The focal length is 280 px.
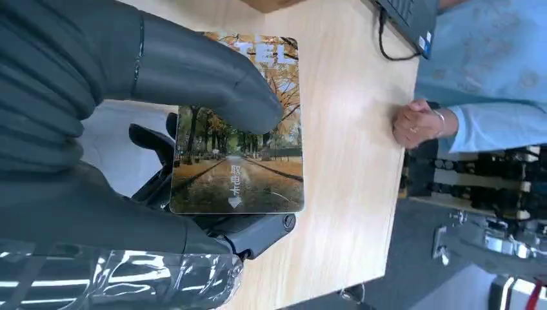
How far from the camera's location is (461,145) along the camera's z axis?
0.661 metres

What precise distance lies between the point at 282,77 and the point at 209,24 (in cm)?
13.6

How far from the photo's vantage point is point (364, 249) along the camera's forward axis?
1.504 feet

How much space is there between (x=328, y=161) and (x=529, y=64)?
0.581 m

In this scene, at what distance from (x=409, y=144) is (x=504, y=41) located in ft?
1.300

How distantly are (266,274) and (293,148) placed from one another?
231mm

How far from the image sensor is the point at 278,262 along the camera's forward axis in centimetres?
32.0

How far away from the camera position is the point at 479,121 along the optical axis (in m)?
0.628

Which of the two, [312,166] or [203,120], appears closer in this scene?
[203,120]

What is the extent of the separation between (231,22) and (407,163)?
6.513ft

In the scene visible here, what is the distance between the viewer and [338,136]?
38.3 centimetres

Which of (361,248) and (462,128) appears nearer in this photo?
(361,248)

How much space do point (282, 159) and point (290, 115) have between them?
2.0 centimetres

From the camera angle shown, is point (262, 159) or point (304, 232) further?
point (304, 232)

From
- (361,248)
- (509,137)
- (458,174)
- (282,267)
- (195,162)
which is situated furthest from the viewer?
(458,174)

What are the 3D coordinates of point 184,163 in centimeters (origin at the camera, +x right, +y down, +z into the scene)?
(-3.6, 0.3, 11.4)

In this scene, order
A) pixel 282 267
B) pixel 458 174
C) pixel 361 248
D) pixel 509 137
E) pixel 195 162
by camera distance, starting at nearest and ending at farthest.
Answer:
pixel 195 162 → pixel 282 267 → pixel 361 248 → pixel 509 137 → pixel 458 174

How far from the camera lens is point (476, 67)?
66.6 centimetres

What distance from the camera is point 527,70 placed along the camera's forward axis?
2.001 feet

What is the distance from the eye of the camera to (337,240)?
0.403 meters

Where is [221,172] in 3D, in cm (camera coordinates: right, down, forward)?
(-2.1, 0.6, 11.4)

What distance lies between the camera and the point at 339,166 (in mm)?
392

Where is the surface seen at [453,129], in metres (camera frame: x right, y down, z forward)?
(0.403, -0.061, 0.621)
